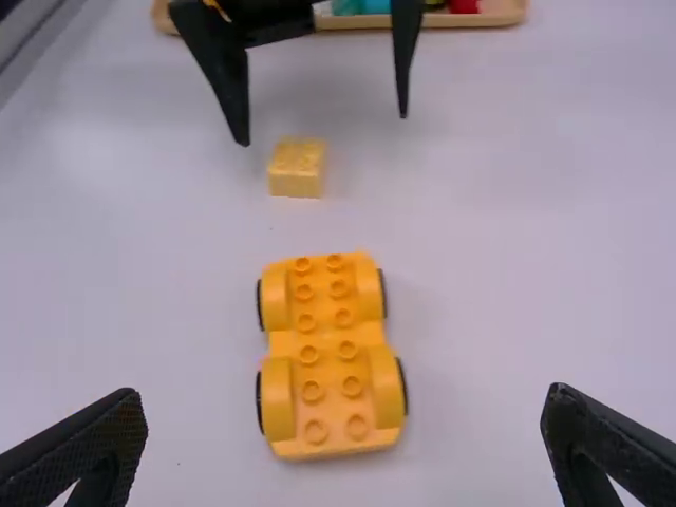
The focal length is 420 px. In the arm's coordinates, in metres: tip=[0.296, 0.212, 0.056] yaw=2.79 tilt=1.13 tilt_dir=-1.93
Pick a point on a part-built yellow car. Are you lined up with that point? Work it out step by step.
Part-built yellow car: pixel (330, 380)
Going straight down, the gripper lands at: (340, 487)
Gap right in the picture ≈ -0.005 m
Gap up in the picture ≈ 0.036 m
Picture right, in the arm's axes = (cos(yaw), sin(yaw)) = (cos(2.79), sin(2.79)) = (-0.939, 0.344)
Picture up, in the arm's axes = (-sin(yaw), cos(yaw)) = (-0.344, -0.939)
Move = gap right * picture right + gap up * picture up = -0.005 * (-0.939, 0.344) + 0.036 * (-0.344, -0.939) = (-0.008, -0.036) m
New position = tip + move = (0.296, 0.212) + (-0.008, -0.036) = (0.288, 0.176) m
Distance to move = sqrt((-0.008)^2 + (-0.036)^2) = 0.037 m
Lined up (within 0.02 m)? 0.037 >= 0.02, so no
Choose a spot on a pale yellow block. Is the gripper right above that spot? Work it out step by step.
Pale yellow block: pixel (297, 164)
Going straight down, the gripper lands at: (340, 487)
Gap right in the picture ≈ -0.026 m
Gap up in the picture ≈ 0.178 m
Picture right, in the arm's axes = (cos(yaw), sin(yaw)) = (cos(2.79), sin(2.79)) = (-0.939, 0.344)
Picture up, in the arm's axes = (-sin(yaw), cos(yaw)) = (-0.344, -0.939)
Move = gap right * picture right + gap up * picture up = -0.026 * (-0.939, 0.344) + 0.178 * (-0.344, -0.939) = (-0.037, -0.176) m
New position = tip + move = (0.296, 0.212) + (-0.037, -0.176) = (0.259, 0.036) m
Distance to move = sqrt((-0.037)^2 + (-0.176)^2) = 0.180 m
Lined up (within 0.02 m)? 0.180 >= 0.02, so no
